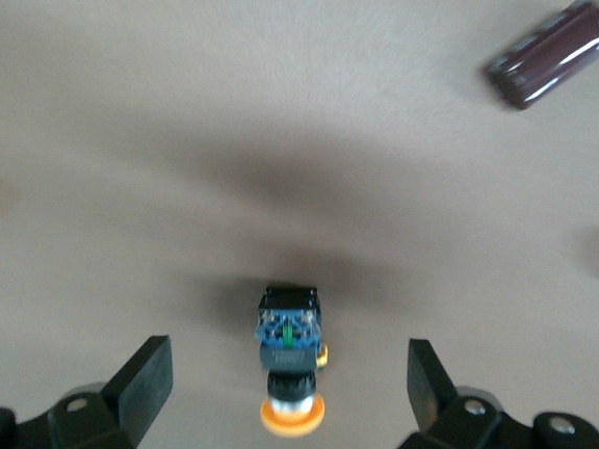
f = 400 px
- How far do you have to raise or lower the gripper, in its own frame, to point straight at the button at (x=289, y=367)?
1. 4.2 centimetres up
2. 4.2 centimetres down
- 2
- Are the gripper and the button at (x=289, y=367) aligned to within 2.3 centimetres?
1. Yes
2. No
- 2
